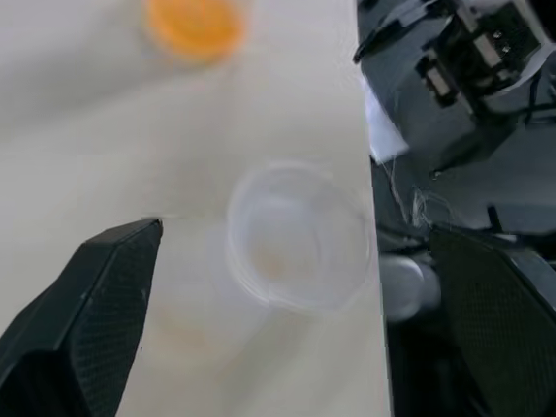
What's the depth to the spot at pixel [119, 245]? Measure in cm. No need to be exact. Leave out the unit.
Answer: 7
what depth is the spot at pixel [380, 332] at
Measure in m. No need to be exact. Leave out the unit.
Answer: 0.30
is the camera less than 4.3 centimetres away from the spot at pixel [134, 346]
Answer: no
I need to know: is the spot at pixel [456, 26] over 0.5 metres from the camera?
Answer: no
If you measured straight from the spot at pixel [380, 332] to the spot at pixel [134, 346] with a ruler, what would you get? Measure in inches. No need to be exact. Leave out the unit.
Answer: 10
